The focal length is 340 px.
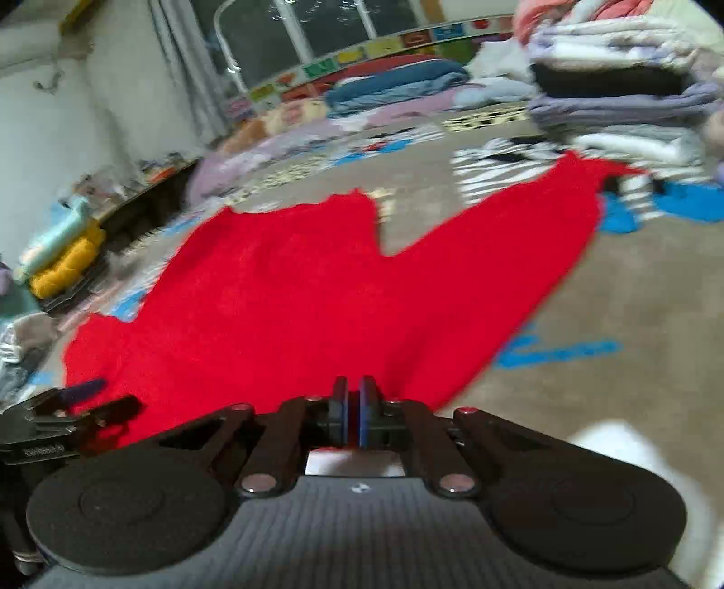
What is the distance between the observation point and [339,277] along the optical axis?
24.3 cm

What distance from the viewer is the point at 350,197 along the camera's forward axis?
36.9 centimetres

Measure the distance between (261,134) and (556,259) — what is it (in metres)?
1.43

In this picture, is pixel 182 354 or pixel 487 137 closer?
pixel 182 354

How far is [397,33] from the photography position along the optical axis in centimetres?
121.9

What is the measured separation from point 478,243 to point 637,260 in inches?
4.25

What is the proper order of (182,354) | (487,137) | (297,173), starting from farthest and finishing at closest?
(297,173) → (487,137) → (182,354)

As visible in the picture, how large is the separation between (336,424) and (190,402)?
0.12 metres

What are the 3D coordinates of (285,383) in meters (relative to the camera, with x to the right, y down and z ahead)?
(-0.037, 0.039, 0.167)

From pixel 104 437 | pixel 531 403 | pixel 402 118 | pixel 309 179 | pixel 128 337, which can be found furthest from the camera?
pixel 402 118

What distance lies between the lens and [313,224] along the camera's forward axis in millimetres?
337

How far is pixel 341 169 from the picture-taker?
583mm

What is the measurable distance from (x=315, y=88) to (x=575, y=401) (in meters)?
1.79

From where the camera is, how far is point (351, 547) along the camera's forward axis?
0.04 metres

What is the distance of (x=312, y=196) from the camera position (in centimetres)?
47.3

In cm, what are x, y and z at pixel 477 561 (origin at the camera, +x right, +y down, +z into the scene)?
(1.8, 3.7, 3.7)

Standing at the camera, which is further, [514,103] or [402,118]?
[402,118]

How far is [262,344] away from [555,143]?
43.2 centimetres

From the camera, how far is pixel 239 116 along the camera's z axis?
1.58 m

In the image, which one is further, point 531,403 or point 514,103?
point 514,103

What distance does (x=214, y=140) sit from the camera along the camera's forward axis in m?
1.61

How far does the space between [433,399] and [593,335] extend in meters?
0.08

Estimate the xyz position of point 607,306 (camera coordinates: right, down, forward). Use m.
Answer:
(0.123, 0.000, 0.133)
